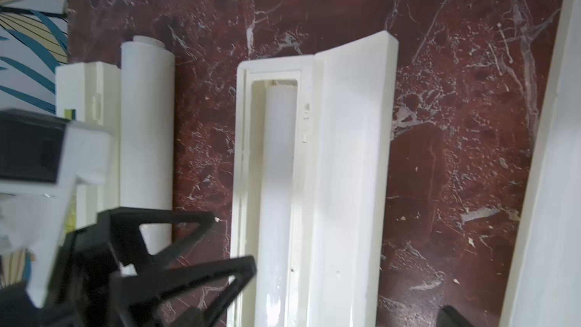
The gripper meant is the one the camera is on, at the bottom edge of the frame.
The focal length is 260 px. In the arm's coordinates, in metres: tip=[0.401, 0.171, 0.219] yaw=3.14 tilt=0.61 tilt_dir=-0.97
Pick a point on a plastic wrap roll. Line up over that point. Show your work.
Plastic wrap roll: pixel (148, 62)
Going straight down, the gripper lands at: (376, 243)
Gap right in the image ≈ -0.315 m
Gap up in the image ≈ 0.197 m
Image right, in the arm's axes = (cos(yaw), sin(yaw)) = (cos(3.14), sin(3.14)) = (-1.000, 0.002)
Image up, in the arm's axes = (-sin(yaw), cos(yaw)) = (-0.002, -1.000)
Move = gap right × image right + gap up × image up = -0.315 × (-1.000, 0.002) + 0.197 × (-0.002, -1.000) = (0.315, -0.198) m
Goal = tip + move = (0.401, 0.171) + (0.315, -0.198) = (0.716, -0.027) m
Length of the move = √(0.315² + (-0.198)²) = 0.372 m
Lined up before moving (within 0.02 m)? 0.372 ≥ 0.02, so no
